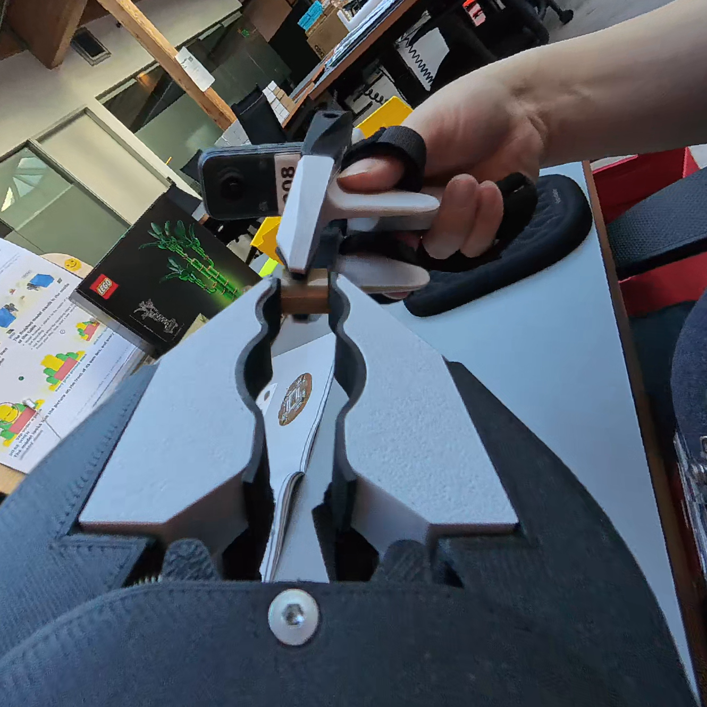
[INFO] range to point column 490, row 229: 22.0 centimeters
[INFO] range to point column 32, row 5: 384.5 centimeters
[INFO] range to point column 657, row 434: 28.6 centimeters
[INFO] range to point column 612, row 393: 28.0 centimeters
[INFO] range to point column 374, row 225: 21.4 centimeters
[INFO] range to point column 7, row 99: 394.8 centimeters
